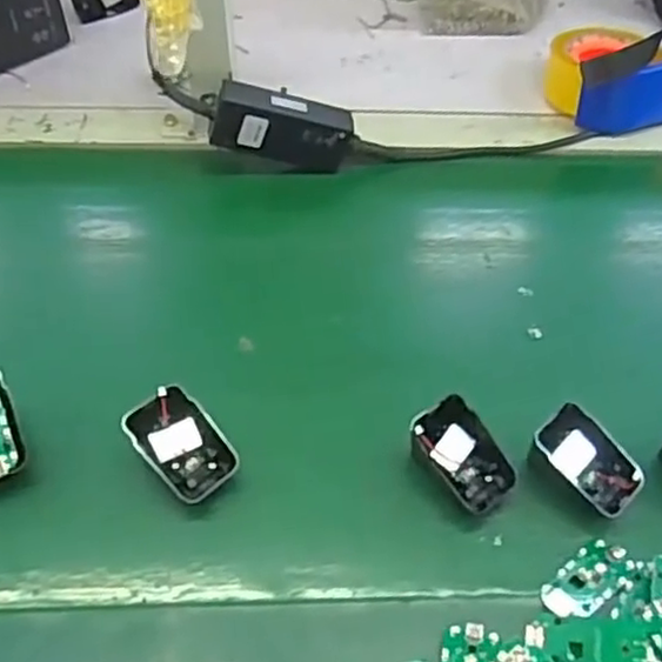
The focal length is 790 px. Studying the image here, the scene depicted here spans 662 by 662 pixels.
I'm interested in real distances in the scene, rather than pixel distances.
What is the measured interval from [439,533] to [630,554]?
0.382 ft

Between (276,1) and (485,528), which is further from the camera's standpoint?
(276,1)

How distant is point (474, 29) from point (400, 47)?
87 mm

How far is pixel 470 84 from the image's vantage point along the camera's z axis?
2.572ft

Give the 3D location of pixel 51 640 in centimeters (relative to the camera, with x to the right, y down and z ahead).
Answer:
(-14.8, 16.3, 43.7)

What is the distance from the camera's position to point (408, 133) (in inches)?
27.73

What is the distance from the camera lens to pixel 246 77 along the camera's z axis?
0.774 metres

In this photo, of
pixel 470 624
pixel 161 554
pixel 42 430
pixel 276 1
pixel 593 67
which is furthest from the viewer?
pixel 276 1

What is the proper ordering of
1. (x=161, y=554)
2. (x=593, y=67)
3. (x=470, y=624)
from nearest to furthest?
(x=470, y=624)
(x=161, y=554)
(x=593, y=67)

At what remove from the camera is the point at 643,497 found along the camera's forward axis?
1.657 feet

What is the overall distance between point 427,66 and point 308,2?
164mm

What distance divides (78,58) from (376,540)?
61.1cm

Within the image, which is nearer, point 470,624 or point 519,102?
point 470,624

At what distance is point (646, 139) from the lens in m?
0.719

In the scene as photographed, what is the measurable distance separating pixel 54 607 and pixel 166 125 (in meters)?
0.435

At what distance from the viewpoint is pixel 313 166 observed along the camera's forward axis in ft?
2.233

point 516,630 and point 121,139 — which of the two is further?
point 121,139

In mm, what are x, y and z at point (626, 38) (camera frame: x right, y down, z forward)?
(289, -287, 743)

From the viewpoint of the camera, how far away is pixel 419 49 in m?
0.821

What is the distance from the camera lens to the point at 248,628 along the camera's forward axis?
1.484 ft

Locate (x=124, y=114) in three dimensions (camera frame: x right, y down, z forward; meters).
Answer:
(-0.192, -0.201, 0.734)

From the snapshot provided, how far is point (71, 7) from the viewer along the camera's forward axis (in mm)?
818

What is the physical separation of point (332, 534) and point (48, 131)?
45.6 cm
